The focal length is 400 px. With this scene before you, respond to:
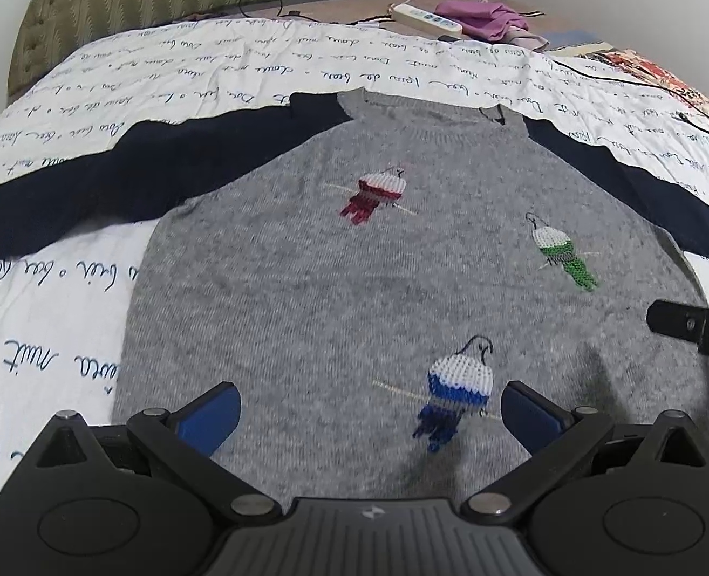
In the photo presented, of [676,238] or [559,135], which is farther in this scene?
[559,135]

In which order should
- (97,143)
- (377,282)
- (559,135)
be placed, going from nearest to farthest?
(377,282) < (97,143) < (559,135)

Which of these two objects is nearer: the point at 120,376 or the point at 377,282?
the point at 120,376

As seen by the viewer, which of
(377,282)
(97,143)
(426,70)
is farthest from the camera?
(426,70)

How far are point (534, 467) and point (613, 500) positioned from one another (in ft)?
0.062

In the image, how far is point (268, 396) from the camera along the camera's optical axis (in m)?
0.186

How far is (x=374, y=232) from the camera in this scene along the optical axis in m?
0.267

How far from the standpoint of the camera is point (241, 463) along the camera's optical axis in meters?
0.163

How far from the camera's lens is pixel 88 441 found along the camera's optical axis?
73 millimetres

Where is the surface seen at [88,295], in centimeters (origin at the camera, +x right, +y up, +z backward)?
(-16.9, -0.5, -21.6)

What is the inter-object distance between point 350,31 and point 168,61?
11.14 inches

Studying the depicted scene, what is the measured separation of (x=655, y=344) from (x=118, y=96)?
594mm

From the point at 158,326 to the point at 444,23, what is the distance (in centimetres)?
88.5

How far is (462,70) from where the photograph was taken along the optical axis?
0.485 meters

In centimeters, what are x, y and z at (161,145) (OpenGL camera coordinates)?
(-16.3, 11.8, -29.6)

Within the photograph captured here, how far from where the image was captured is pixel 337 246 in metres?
0.254

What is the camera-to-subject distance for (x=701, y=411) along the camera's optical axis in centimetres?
18.5

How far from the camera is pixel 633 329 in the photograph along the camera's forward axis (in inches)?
8.91

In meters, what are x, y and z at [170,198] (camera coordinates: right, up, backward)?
(-0.135, 0.065, -0.269)

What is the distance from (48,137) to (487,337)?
0.479 meters

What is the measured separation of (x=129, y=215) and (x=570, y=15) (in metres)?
2.145

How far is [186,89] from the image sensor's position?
0.399 meters
